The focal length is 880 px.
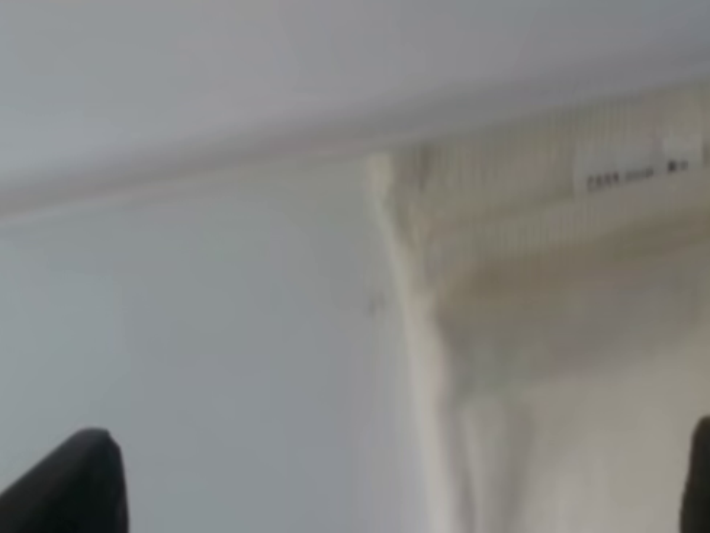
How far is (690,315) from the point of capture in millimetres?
205

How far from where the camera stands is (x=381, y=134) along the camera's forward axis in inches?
6.90

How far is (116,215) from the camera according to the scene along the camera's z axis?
170 mm

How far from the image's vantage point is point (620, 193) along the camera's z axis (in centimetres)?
19.1

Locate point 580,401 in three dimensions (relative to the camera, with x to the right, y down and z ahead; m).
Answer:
(0.052, 0.031, 0.206)

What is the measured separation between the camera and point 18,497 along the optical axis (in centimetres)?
9.0

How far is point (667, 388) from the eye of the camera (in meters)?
0.208

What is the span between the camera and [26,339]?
0.175 metres

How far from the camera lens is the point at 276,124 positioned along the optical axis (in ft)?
0.559

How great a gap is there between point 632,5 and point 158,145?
9.8 cm

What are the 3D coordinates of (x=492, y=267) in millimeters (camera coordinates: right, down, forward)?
(30, 0, 191)

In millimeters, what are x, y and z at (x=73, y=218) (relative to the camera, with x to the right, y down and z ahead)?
(-54, -9, 169)

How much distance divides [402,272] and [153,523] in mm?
75

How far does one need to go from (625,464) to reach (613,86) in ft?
0.294

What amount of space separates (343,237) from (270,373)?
0.109ft

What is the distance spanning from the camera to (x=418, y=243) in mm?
186

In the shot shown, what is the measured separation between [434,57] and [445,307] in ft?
0.176

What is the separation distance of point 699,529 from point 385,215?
9.5 centimetres
